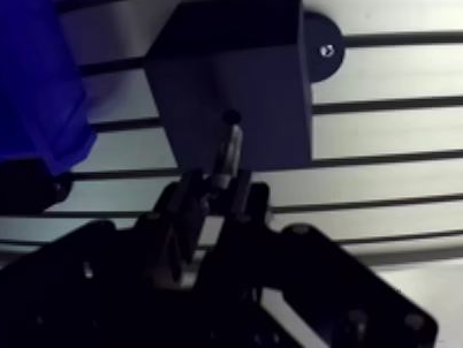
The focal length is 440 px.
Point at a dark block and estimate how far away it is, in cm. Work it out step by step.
Location: (226, 57)
Endpoints: (152, 92), (308, 77)
Size in the image = sqrt((308 - 152)^2 + (92 - 77)^2) = 157 px
Physical size ≈ 7.6 cm
Depth = focal length * physical size / size in the image = 440 * 7.6 / 157 = 21.3 cm
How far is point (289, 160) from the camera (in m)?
0.23
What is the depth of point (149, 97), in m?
0.29
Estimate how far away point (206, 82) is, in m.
0.20
